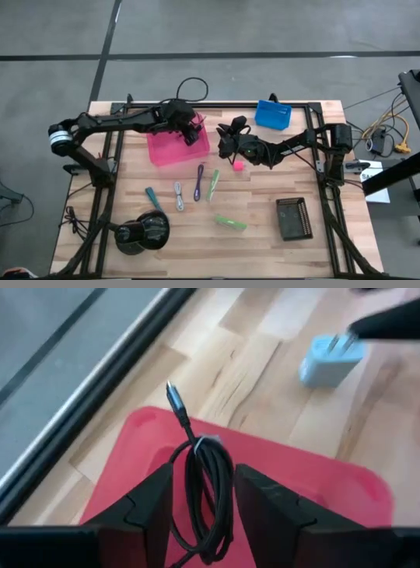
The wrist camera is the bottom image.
the pale teal cube at (329,359) L/R ... right
measured depth of the pale teal cube at (329,359) ... 8.6 inches
